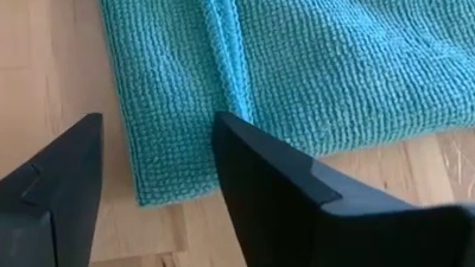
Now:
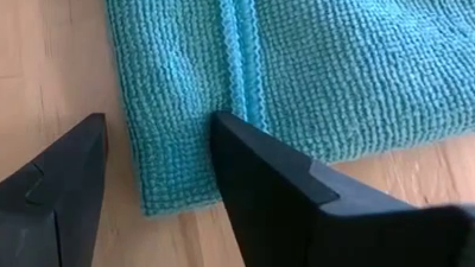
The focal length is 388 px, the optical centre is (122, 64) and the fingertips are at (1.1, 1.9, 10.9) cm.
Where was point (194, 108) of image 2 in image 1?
[183, 106]
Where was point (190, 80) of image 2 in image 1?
[181, 80]
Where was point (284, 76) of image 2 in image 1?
[265, 83]
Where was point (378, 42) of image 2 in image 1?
[347, 52]
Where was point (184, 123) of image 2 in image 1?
[172, 121]
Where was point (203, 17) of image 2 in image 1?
[190, 24]
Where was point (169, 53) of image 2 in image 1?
[159, 58]
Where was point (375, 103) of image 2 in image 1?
[345, 107]
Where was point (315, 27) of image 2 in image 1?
[291, 41]
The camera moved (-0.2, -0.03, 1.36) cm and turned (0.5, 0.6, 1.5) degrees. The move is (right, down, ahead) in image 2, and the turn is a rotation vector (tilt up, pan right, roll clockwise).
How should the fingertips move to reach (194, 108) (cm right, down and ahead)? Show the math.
Same point in image 1: (183, 106)
Lens distortion: small
Corrected for the turn = (183, 106) rotated by (-0.5, -0.6, -1.5) degrees = (180, 108)
Parallax in x = 180 - 194 = -14 px
Pixels from centre = 180 - 122 = 58 px
Depth = (focal length · move right - pixels from centre · move ahead) / parallax = (388 · (-0.2) - 58 · 1.36) / (-14) = (-77.6 - 78.88) / (-14) = -156.48 / (-14) = 11.2 cm
Right of the camera = (x - centre x) · depth / focal length = (194 - 122) · 11.2 / 388 = 2.1 cm
Down from the camera = (y - centre y) · depth / focal length = (108 - 64) · 11.2 / 388 = 1.3 cm
From the fingertips = (right, down, depth) - fingertips = (2.1, 1.3, 11.2) - (1.1, 1.9, 10.9) = (1.0, -0.6, 0.3) cm
Would the fingertips close on that exact spot? yes
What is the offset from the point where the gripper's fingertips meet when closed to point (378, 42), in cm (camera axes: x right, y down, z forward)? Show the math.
Same point in image 1: (347, 52)
Lens distortion: small
Corrected for the turn = (347, 52) rotated by (-0.5, -0.6, -1.5) degrees = (341, 50)
Parallax in x = 341 - 378 = -37 px
Pixels from centre = 341 - 122 = 219 px
Depth = (focal length · move right - pixels from centre · move ahead) / parallax = (388 · (-0.2) - 219 · 1.36) / (-37) = (-77.6 - 297.84) / (-37) = -375.44 / (-37) = 10.1 cm
Right of the camera = (x - centre x) · depth / focal length = (378 - 122) · 10.1 / 388 = 6.7 cm
Down from the camera = (y - centre y) · depth / focal length = (42 - 64) · 10.1 / 388 = -0.6 cm
From the fingertips = (right, down, depth) - fingertips = (6.7, -0.6, 10.1) - (1.1, 1.9, 10.9) = (5.6, -2.5, -0.8) cm
Would the fingertips close on that exact spot? no
